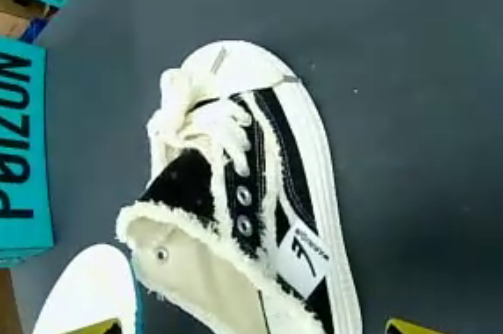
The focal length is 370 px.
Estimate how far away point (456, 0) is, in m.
0.20
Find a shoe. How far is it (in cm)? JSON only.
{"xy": [233, 229], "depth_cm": 17.8}
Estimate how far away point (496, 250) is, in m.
0.19
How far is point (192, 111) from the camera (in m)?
0.22
